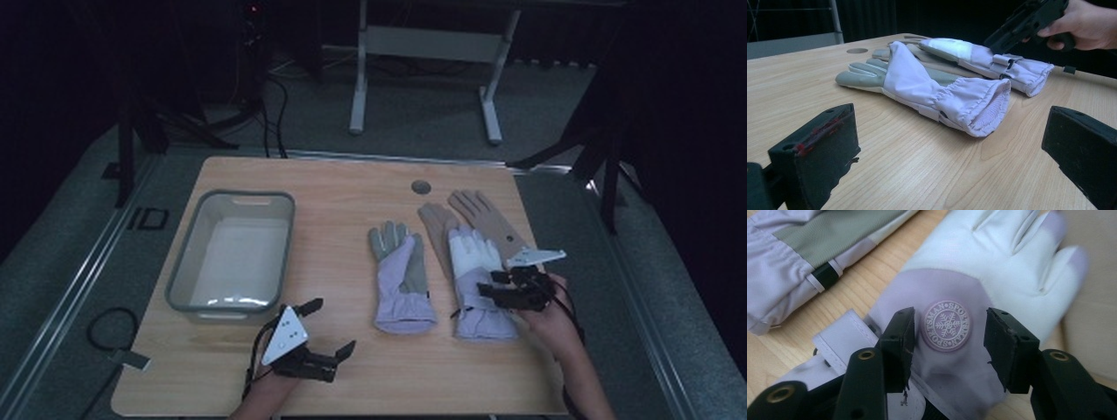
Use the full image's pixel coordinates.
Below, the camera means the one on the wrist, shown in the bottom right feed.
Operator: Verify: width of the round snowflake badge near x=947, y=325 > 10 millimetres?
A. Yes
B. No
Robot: A.
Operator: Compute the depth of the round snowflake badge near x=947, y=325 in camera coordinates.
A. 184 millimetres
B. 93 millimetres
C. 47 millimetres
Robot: B.
